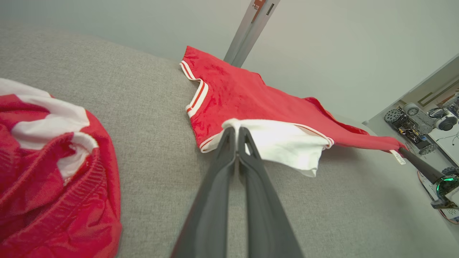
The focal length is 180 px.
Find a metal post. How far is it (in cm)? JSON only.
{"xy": [247, 32], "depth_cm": 59.2}
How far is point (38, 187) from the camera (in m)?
0.11
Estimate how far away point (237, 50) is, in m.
0.63
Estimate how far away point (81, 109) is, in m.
0.15
